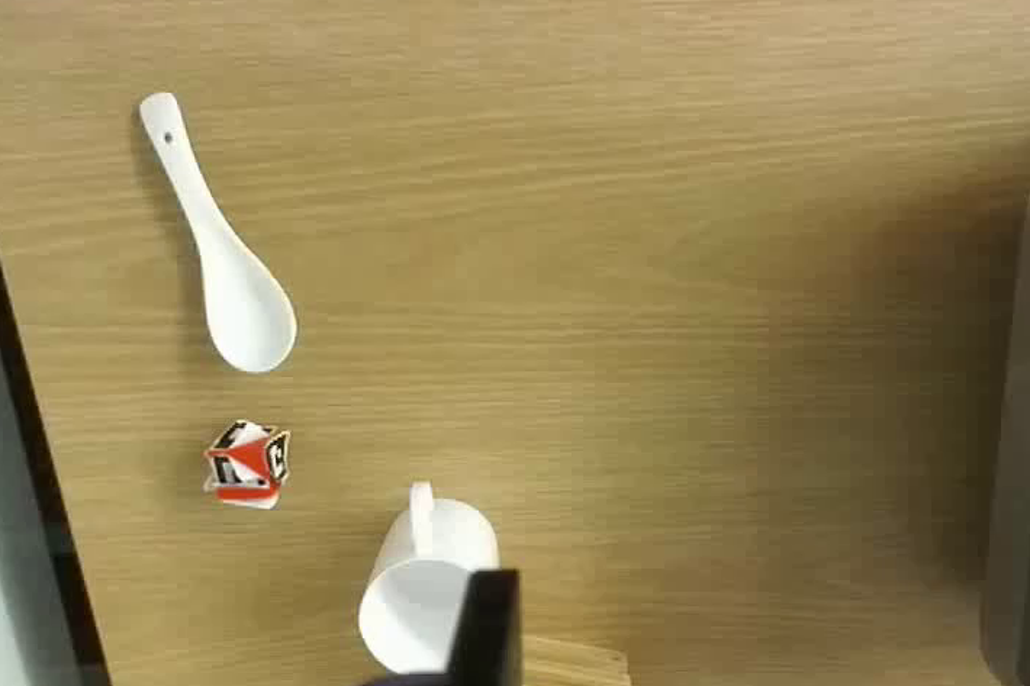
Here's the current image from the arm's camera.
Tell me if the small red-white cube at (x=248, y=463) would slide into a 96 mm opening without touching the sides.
Yep.
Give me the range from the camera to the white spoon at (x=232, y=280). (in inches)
21.3 in or so.
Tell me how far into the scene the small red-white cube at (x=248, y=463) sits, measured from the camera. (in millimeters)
Looks like 555 mm.
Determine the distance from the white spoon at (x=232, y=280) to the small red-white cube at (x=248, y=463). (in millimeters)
I'd say 94 mm.
